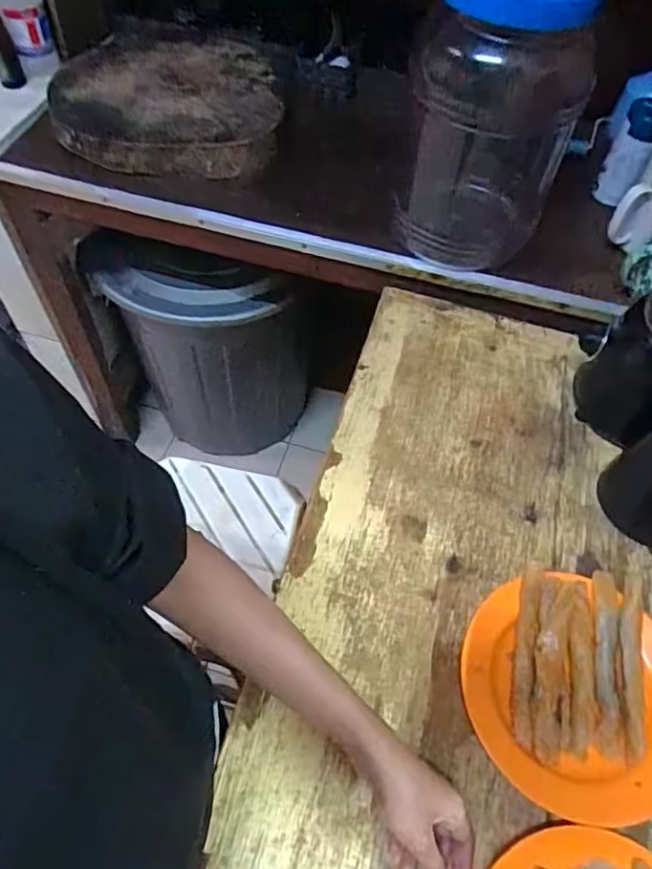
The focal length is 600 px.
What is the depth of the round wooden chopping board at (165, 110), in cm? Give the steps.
Edges: (47, 94), (284, 107)
True span ≈ 37.8 cm
Apparent span = √((284 - 47)² + (107 - 94)²) = 237 px
Distance from the camera = focal length · true span / apparent span = 600 · 37.8 / 237 = 95.7 cm
